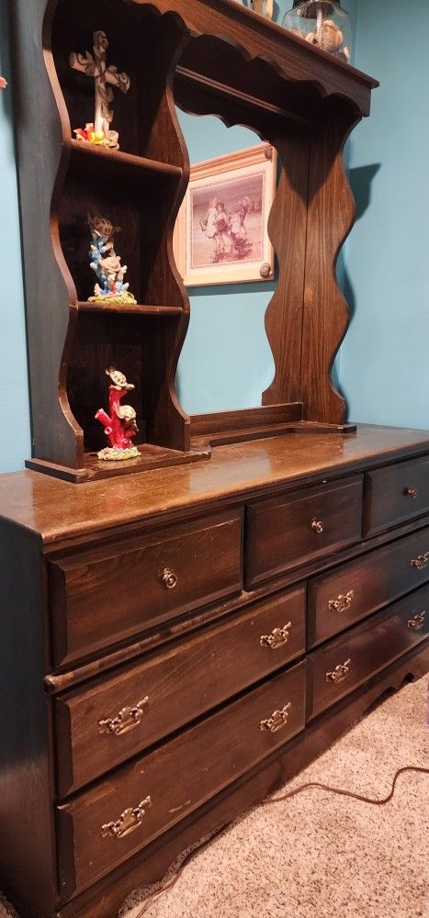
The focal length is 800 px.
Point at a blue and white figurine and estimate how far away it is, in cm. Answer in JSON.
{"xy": [107, 264], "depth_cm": 172.8}
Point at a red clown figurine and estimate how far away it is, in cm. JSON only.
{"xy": [118, 420], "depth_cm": 177.4}
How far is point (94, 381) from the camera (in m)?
1.838
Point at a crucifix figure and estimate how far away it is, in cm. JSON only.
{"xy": [100, 91], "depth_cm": 168.8}
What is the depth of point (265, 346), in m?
2.338
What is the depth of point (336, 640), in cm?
199.3
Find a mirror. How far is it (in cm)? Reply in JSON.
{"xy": [221, 304], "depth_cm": 216.9}
